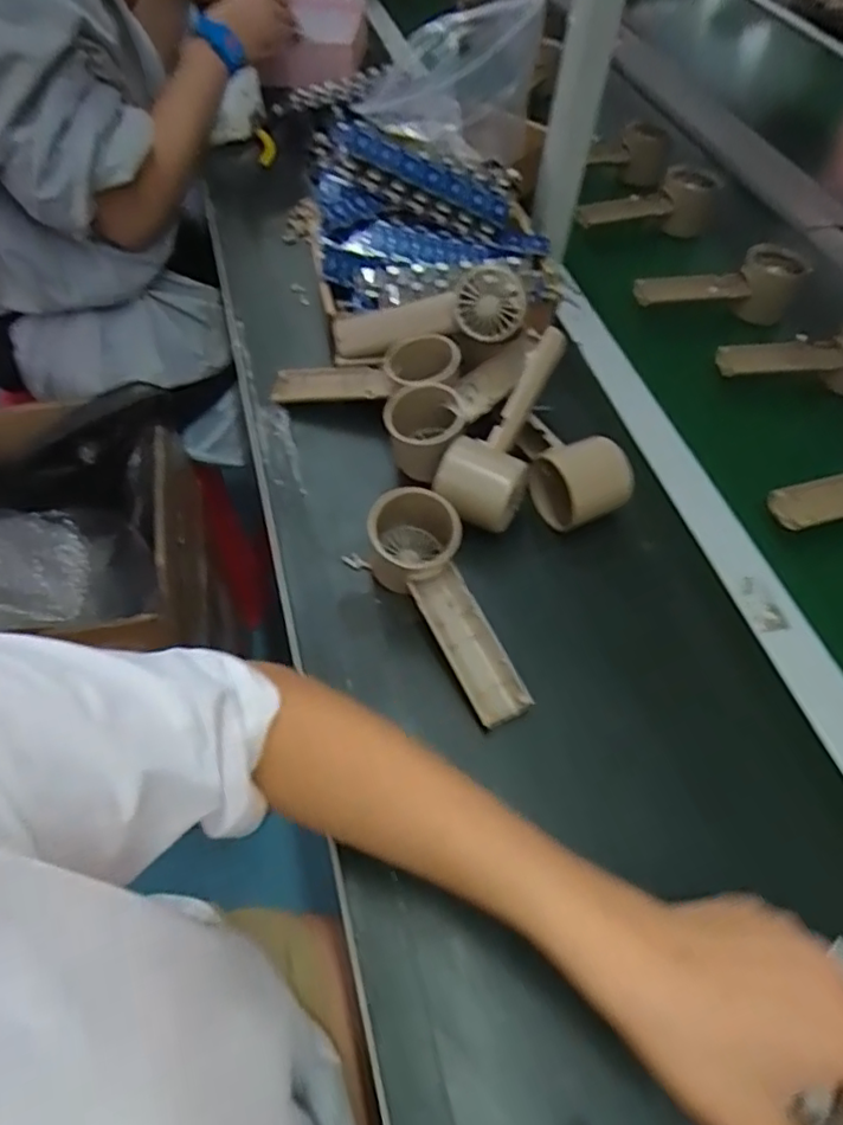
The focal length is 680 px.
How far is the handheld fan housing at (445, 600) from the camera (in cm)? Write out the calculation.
Opposite edges: (393, 489), (489, 729)
Actual size ~ 16.7 cm
Size in the image = sqrt((489 - 393)**2 + (729 - 489)**2) = 258 px
Distance = focal length * actual size / size in the image = 680 * 16.7 / 258 = 44.0 cm
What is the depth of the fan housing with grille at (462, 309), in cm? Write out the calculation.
Opposite edges: (332, 325), (527, 303)
Actual size ~ 16.1 cm
Size in the image = sqrt((527 - 332)**2 + (325 - 303)**2) = 196 px
Distance = focal length * actual size / size in the image = 680 * 16.1 / 196 = 55.9 cm
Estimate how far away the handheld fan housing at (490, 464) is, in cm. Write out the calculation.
Opposite edges: (550, 326), (470, 525)
Actual size ~ 15.8 cm
Size in the image = sqrt((550 - 470)**2 + (525 - 326)**2) = 214 px
Distance = focal length * actual size / size in the image = 680 * 15.8 / 214 = 50.2 cm
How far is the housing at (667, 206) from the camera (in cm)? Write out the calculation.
Opposite edges: (579, 207), (711, 221)
Actual size ~ 14.6 cm
Size in the image = sqrt((711 - 579)**2 + (221 - 207)**2) = 133 px
Distance = focal length * actual size / size in the image = 680 * 14.6 / 133 = 74.6 cm
